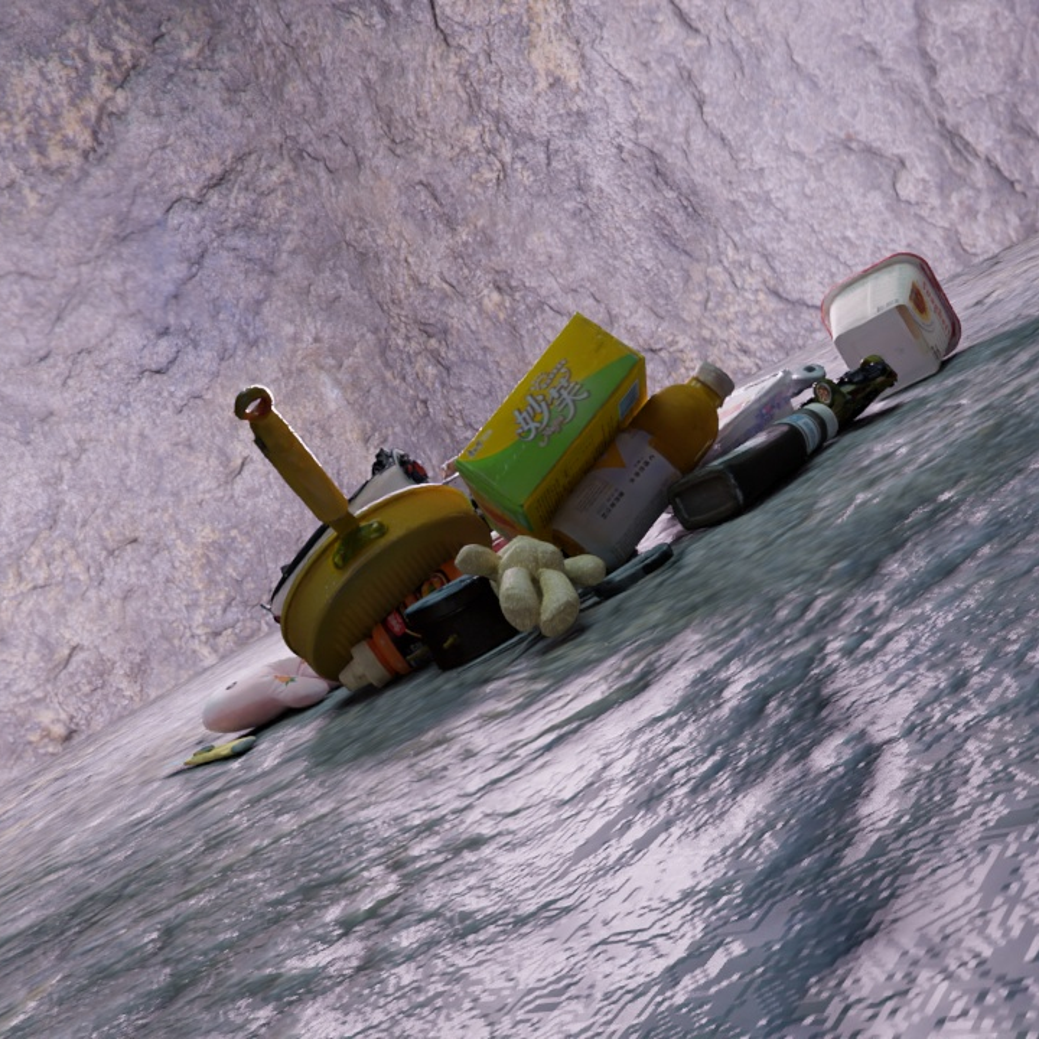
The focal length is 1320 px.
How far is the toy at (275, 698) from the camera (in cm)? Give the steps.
Endpoints: (205, 728), (327, 679)
Real size: about 12.7 cm
Apparent size = sqrt((327 - 205)^2 + (728 - 679)^2) = 131 px
Distance = focal length * real size / apparent size = 1320 * 12.7 / 131 = 128.0 cm
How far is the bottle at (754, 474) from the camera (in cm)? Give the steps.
Endpoints: (676, 518), (837, 419)
Real size: about 15.2 cm
Apparent size = sqrt((837 - 676)^2 + (518 - 419)^2) = 189 px
Distance = focal length * real size / apparent size = 1320 * 15.2 / 189 = 106.2 cm
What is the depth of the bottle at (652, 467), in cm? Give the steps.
Endpoints: (720, 368), (571, 553)
Real size: about 19.1 cm
Apparent size = sqrt((720 - 571)^2 + (553 - 368)^2) = 238 px
Distance = focal length * real size / apparent size = 1320 * 19.1 / 238 = 105.9 cm
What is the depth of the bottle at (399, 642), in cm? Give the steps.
Endpoints: (341, 686), (461, 574)
Real size: about 13.5 cm
Apparent size = sqrt((461 - 341)^2 + (686 - 574)^2) = 164 px
Distance = focal length * real size / apparent size = 1320 * 13.5 / 164 = 108.7 cm
